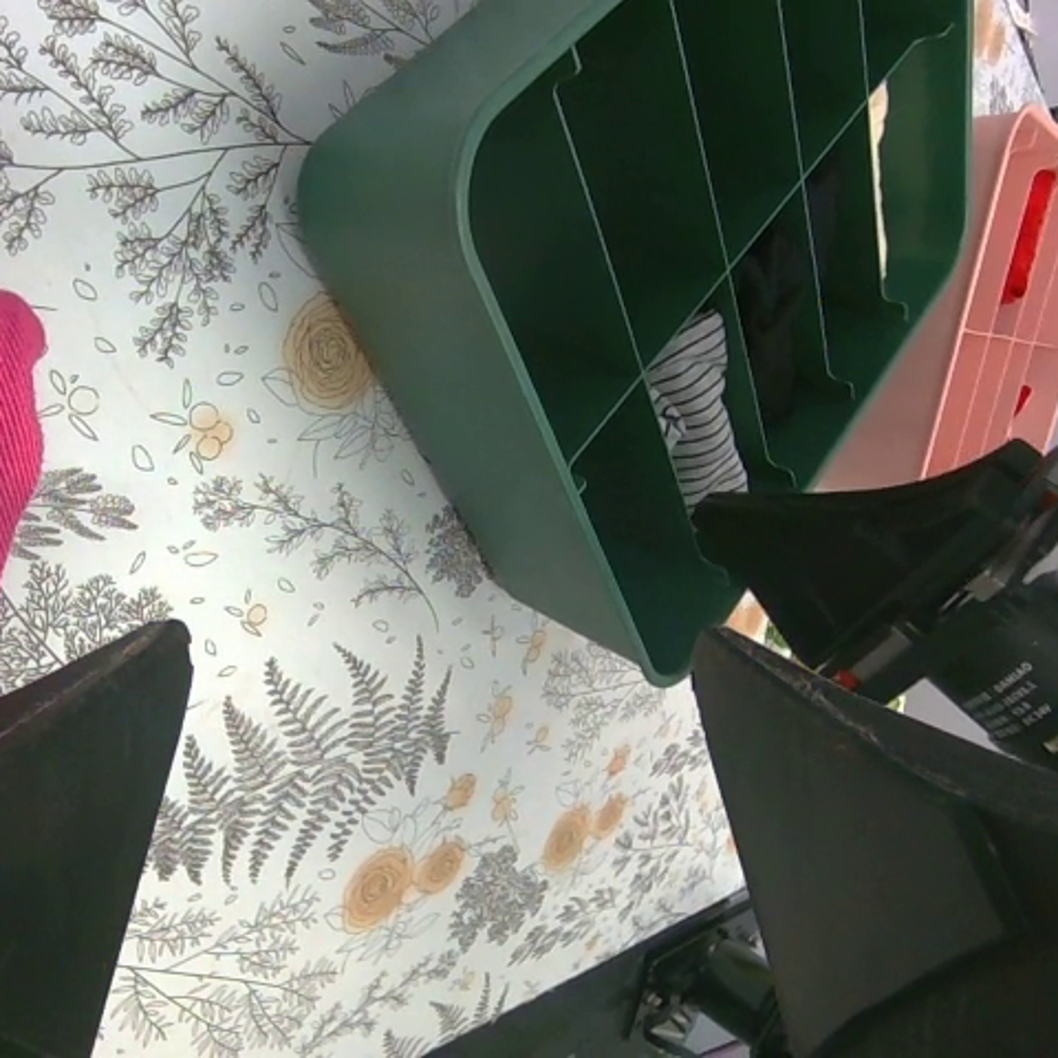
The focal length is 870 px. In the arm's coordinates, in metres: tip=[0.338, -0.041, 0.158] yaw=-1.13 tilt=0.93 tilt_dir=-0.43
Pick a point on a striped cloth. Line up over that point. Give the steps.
Striped cloth: pixel (688, 373)
Spot straight below the gripper: (90, 485)
Gap right in the image ≈ 0.209 m
Gap up in the image ≈ 0.016 m
Image right, in the arm's axes = (cos(yaw), sin(yaw)) = (cos(-1.13), sin(-1.13)) = (0.427, -0.904)
Image up, in the arm's axes = (-sin(yaw), cos(yaw)) = (0.904, 0.427)
Move = gap right × image right + gap up × image up = 0.209 × (0.427, -0.904) + 0.016 × (0.904, 0.427) = (0.104, -0.182) m
New position = tip + move = (0.338, -0.041) + (0.104, -0.182) = (0.442, -0.223) m
Length of the move = √(0.104² + (-0.182)²) = 0.210 m
Already lined up (within 0.02 m)? 0.210 ≥ 0.02, so no
